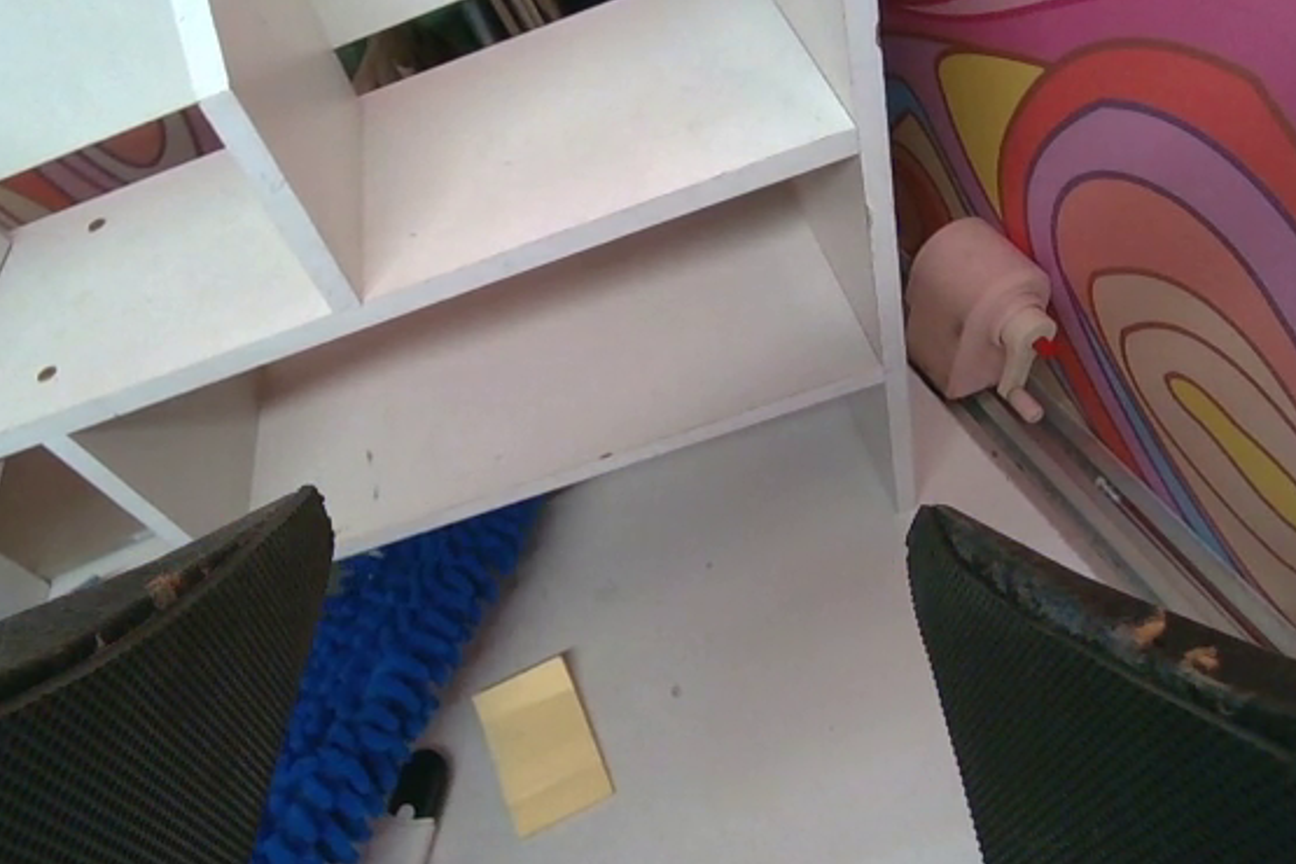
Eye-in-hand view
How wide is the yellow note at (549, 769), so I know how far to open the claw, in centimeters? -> 5.1 centimeters
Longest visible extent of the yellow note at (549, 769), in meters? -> 0.077 meters
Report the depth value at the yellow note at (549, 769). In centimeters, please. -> 45.9 centimeters
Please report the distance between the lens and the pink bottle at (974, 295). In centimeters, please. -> 49.0 centimeters
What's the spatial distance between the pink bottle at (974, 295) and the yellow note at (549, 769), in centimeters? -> 32.9 centimeters
